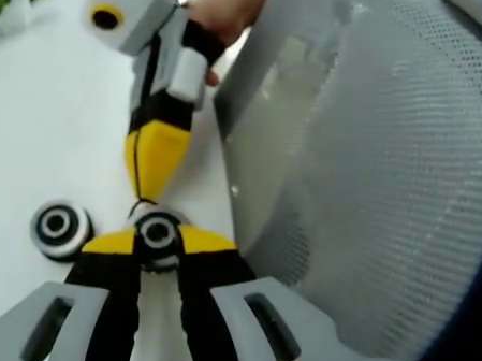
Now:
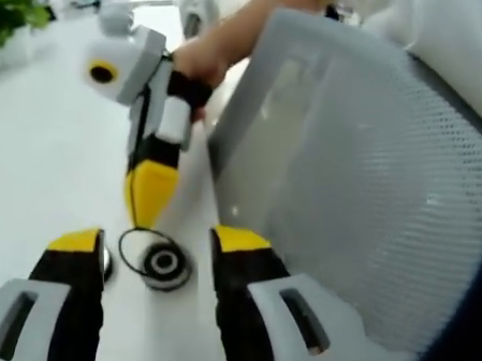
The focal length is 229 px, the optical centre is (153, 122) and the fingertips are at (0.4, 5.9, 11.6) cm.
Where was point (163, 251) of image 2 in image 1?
[156, 219]
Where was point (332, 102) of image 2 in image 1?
[360, 52]
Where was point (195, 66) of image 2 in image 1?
[213, 17]
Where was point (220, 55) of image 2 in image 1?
[240, 8]
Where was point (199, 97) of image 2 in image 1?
[214, 53]
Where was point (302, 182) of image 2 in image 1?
[325, 144]
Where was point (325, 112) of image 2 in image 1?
[353, 63]
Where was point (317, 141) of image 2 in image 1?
[343, 97]
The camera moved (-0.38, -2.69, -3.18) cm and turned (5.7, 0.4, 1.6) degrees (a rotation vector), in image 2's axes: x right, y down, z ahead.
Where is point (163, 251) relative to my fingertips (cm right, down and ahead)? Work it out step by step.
Match in image 1: (156, 219)
Lens distortion: too large to triangulate
Depth: about 15.7 cm
Right of the camera: about 0.8 cm
Down from the camera: about 10.0 cm
From the fingertips = (right, down, depth) - fingertips = (0.8, 10.0, 15.7) - (0.4, 5.9, 11.6) = (0.4, 4.1, 4.1) cm
Is that point where the fingertips would close? no
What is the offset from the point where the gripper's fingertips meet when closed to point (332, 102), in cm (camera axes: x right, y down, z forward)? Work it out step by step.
Match in image 1: (360, 52)
Lens distortion: too large to triangulate
Depth: about 14.5 cm
Right of the camera: about 14.6 cm
Down from the camera: about -1.7 cm
From the fingertips = (right, down, depth) - fingertips = (14.6, -1.7, 14.5) - (0.4, 5.9, 11.6) = (14.2, -7.6, 2.9) cm
Is that point where the fingertips would close? no
